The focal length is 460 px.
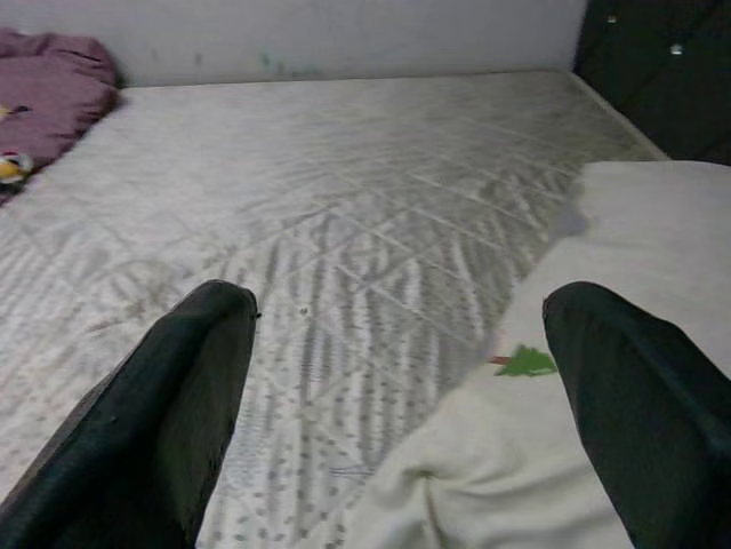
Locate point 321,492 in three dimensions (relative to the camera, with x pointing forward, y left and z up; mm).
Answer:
(430, 40, -204)

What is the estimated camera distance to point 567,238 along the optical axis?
1.646 feet

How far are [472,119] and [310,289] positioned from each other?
2.079 feet

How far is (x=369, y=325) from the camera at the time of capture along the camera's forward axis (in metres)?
0.589

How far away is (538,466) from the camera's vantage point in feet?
1.018

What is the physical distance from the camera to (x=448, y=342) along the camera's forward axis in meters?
0.564

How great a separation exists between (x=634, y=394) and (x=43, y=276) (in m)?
0.812

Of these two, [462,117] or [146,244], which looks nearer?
[146,244]

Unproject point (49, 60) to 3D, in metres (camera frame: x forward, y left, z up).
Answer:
(1.192, 0.808, 0.542)

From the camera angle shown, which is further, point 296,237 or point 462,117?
point 462,117

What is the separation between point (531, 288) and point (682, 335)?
0.403 m

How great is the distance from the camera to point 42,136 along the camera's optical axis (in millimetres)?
1005

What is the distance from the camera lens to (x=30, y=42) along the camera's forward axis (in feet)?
4.013

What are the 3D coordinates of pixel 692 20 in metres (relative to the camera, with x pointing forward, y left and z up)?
(0.813, -0.571, 0.439)

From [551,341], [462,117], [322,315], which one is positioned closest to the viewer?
[551,341]

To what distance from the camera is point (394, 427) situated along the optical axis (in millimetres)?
479

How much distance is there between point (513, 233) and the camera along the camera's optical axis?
72.5 cm

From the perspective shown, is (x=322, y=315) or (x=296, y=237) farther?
(x=296, y=237)

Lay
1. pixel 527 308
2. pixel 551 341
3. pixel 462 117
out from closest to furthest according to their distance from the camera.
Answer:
pixel 551 341, pixel 527 308, pixel 462 117

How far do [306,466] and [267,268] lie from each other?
315mm

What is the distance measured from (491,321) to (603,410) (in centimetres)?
52.0

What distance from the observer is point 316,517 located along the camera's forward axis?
413 millimetres

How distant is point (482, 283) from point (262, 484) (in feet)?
1.239
